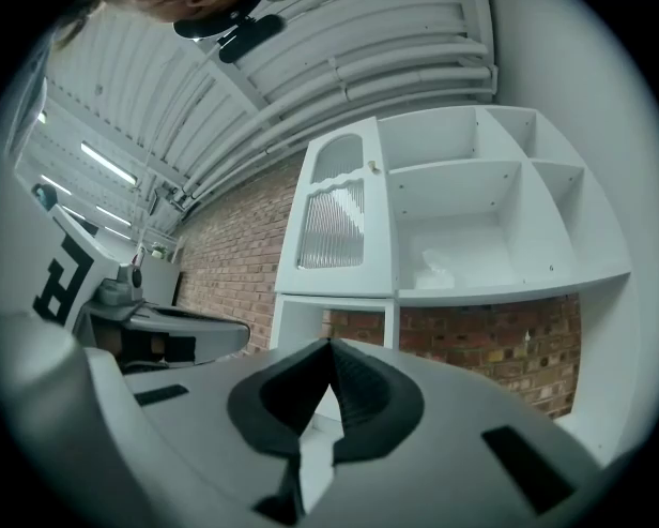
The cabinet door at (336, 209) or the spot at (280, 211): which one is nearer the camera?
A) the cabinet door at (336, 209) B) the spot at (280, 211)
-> A)
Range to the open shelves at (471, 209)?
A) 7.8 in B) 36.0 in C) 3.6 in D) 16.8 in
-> D)
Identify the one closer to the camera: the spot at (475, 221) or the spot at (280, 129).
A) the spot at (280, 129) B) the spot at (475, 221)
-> B)
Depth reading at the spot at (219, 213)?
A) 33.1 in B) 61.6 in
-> B)
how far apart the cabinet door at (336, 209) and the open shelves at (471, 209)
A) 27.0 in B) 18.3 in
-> B)
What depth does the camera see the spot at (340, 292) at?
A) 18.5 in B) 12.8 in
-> B)
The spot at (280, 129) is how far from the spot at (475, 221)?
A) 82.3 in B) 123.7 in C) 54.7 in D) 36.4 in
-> C)
